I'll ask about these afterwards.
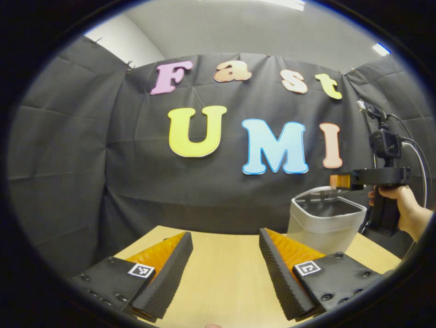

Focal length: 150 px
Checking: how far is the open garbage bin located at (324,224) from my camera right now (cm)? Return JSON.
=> {"result_cm": 27.0}
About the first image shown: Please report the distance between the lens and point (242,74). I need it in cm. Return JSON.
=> {"result_cm": 79.5}
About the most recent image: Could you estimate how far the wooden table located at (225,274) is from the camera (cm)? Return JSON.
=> {"result_cm": 38.3}
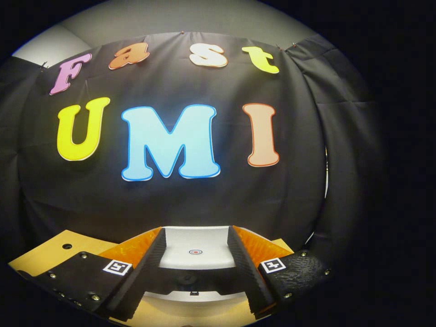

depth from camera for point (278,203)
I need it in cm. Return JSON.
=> {"result_cm": 60.1}
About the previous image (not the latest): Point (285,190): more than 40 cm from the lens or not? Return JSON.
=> {"result": true}
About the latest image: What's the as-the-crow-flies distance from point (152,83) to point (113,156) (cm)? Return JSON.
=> {"result_cm": 35.7}
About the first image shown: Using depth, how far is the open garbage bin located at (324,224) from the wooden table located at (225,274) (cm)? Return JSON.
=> {"result_cm": 39.0}
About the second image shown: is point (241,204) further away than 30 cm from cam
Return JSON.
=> {"result": true}
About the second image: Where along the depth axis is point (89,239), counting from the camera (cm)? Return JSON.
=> {"result_cm": 37.5}
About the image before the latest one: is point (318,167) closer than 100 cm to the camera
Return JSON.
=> {"result": true}
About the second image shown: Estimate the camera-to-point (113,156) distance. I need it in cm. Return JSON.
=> {"result_cm": 41.5}
